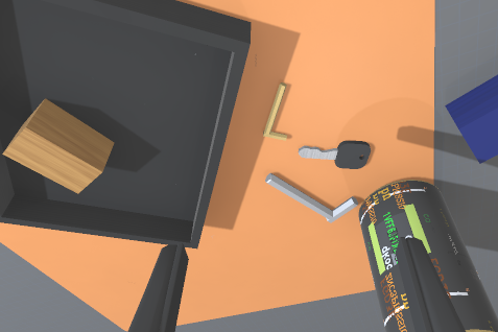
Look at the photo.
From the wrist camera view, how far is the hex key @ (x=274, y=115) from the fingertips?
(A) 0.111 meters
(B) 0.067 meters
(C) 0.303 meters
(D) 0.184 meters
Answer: (A)
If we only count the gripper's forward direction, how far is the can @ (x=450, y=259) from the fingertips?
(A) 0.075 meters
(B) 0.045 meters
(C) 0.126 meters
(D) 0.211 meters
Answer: (B)
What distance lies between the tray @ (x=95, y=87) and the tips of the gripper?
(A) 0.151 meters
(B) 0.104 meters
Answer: (A)
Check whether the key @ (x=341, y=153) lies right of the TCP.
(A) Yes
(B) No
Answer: (A)
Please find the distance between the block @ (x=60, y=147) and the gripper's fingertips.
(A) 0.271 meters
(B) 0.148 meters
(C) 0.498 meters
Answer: (B)
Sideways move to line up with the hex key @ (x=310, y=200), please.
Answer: right by 0.018 meters
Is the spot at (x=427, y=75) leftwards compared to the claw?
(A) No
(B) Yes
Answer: (A)
